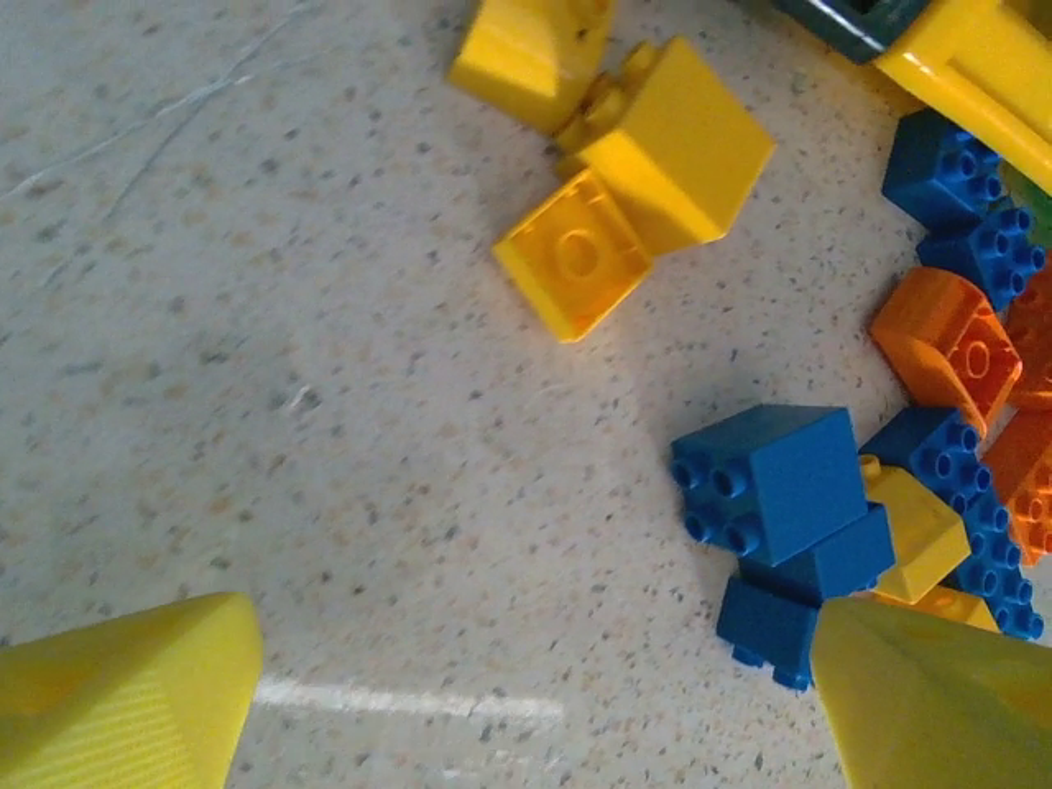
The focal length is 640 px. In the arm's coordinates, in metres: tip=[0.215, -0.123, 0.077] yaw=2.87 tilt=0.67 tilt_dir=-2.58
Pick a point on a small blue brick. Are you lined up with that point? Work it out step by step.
Small blue brick: at (848, 559)
Going straight down, the gripper lands at: (402, 536)
Gap right in the picture ≈ 0.118 m
Gap up in the picture ≈ -0.012 m
Picture right, in the arm's axes = (cos(yaw), sin(yaw)) = (cos(2.87), sin(2.87)) = (-0.963, 0.268)
Picture up, in the arm's axes = (-sin(yaw), cos(yaw)) = (-0.268, -0.963)
Move = gap right × picture right + gap up × picture up = 0.118 × (-0.963, 0.268) + (-0.012) × (-0.268, -0.963) = (-0.110, 0.043) m
New position = tip + move = (0.215, -0.123) + (-0.110, 0.043) = (0.105, -0.080) m
Length of the move = √((-0.110)² + 0.043²) = 0.118 m
Lined up (within 0.02 m)? 0.118 ≥ 0.02, so no
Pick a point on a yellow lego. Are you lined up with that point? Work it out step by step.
Yellow lego: at (678, 148)
Going straight down, the gripper lands at: (402, 536)
Gap right in the picture ≈ 0.057 m
Gap up in the picture ≈ 0.092 m
Picture right, in the arm's axes = (cos(yaw), sin(yaw)) = (cos(2.87), sin(2.87)) = (-0.963, 0.268)
Picture up, in the arm's axes = (-sin(yaw), cos(yaw)) = (-0.268, -0.963)
Move = gap right × picture right + gap up × picture up = 0.057 × (-0.963, 0.268) + 0.092 × (-0.268, -0.963) = (-0.080, -0.073) m
New position = tip + move = (0.215, -0.123) + (-0.080, -0.073) = (0.135, -0.196) m
Length of the move = √((-0.080)² + (-0.073)²) = 0.108 m
Lined up (within 0.02 m)? 0.108 ≥ 0.02, so no
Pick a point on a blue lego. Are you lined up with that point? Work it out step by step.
Blue lego: at (768, 477)
Going straight down, the gripper lands at: (402, 536)
Gap right in the picture ≈ 0.087 m
Gap up in the picture ≈ 0.013 m
Picture right, in the arm's axes = (cos(yaw), sin(yaw)) = (cos(2.87), sin(2.87)) = (-0.963, 0.268)
Picture up, in the arm's axes = (-sin(yaw), cos(yaw)) = (-0.268, -0.963)
Move = gap right × picture right + gap up × picture up = 0.087 × (-0.963, 0.268) + 0.013 × (-0.268, -0.963) = (-0.087, 0.011) m
New position = tip + move = (0.215, -0.123) + (-0.087, 0.011) = (0.128, -0.112) m
Length of the move = √((-0.087)² + 0.011²) = 0.088 m
Lined up (within 0.02 m)? 0.088 ≥ 0.02, so no
